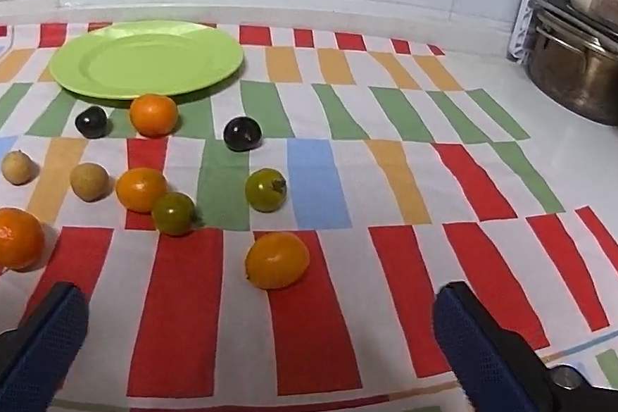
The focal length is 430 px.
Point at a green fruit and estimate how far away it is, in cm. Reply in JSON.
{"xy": [267, 183], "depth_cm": 29.1}
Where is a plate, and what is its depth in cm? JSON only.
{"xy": [150, 55], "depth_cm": 49.7}
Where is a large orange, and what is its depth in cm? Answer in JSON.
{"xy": [13, 234], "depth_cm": 22.3}
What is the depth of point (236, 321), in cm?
22.5
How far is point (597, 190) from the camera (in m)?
0.344
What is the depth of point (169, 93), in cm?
39.4
